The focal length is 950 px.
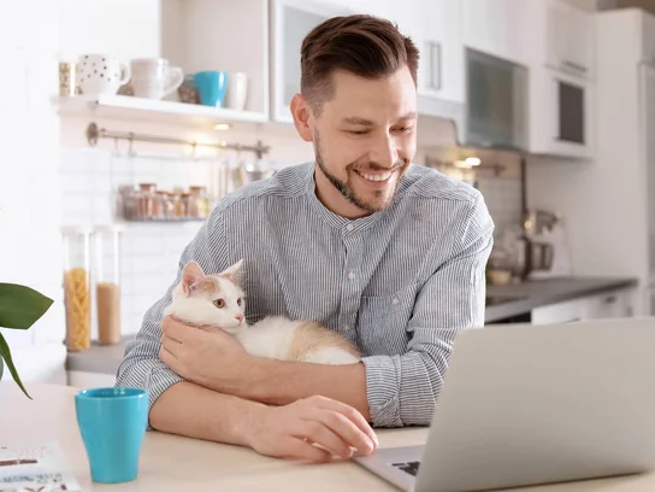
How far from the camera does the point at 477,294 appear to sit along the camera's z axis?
1595 mm

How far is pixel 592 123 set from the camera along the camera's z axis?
4.81 meters

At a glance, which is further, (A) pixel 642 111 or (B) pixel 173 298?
(A) pixel 642 111

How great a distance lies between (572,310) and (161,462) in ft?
10.4

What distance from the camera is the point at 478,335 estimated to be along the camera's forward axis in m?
0.96

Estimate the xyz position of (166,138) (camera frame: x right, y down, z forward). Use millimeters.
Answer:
(-495, -332, 2928)

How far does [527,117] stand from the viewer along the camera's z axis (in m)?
4.32

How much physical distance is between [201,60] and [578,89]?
235cm

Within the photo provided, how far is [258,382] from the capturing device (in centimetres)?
140

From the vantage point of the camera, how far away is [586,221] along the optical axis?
4.90m

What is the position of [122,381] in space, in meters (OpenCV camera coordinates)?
(-0.33, 0.22, 1.54)

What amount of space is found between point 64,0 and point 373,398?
171 centimetres

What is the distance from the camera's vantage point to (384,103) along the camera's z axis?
1.54 metres

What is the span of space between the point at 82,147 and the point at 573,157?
2800 mm

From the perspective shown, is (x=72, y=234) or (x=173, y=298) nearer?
(x=173, y=298)

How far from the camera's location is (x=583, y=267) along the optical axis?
16.1ft

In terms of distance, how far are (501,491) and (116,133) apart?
77.5 inches

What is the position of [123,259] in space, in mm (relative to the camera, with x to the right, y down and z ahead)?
(-612, 42, 2846)

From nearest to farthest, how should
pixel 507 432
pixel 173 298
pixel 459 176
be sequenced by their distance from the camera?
pixel 507 432, pixel 173 298, pixel 459 176

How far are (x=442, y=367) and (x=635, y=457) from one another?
408mm

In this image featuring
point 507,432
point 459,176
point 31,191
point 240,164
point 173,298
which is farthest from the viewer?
point 459,176

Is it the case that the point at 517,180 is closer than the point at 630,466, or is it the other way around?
the point at 630,466

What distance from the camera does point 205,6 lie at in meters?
3.00
